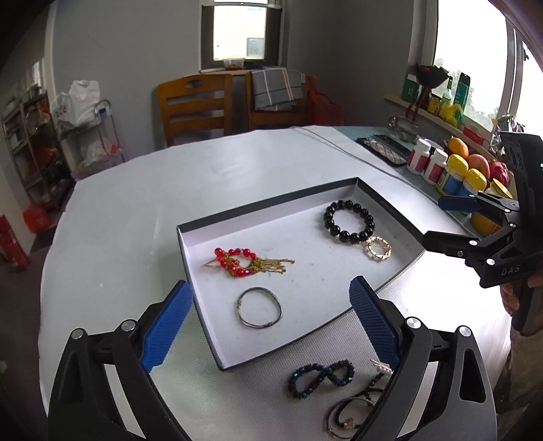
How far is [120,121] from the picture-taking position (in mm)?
833

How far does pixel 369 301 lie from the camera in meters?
0.086

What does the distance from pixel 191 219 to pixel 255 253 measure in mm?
117

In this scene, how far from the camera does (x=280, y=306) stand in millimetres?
208

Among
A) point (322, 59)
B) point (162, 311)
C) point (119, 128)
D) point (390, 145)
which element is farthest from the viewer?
point (322, 59)

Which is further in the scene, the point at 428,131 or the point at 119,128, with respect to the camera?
the point at 119,128

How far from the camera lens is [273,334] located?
18.7 cm

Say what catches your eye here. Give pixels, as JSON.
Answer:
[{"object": "box", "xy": [390, 203]}, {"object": "blue beaded bracelet", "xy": [320, 373]}]

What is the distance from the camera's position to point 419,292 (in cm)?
22.0

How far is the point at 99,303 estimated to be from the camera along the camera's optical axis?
7.26 inches

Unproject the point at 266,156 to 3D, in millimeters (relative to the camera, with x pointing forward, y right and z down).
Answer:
(444, -11, -149)

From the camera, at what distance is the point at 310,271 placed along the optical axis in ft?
0.792

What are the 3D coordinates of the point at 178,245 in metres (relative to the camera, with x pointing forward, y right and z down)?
(0.262, -0.125, 0.028)

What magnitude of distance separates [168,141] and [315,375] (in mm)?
1236

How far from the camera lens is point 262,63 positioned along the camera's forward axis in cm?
99.1

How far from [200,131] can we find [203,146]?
0.689 meters

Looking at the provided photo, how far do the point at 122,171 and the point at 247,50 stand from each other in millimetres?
1139

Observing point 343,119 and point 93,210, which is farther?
point 343,119
